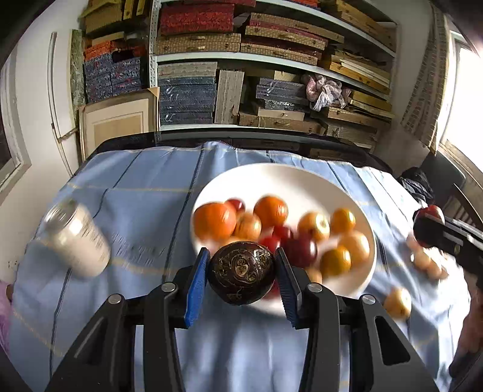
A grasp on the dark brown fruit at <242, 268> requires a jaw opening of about 1.6 inches.
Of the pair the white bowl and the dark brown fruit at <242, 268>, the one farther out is the white bowl.
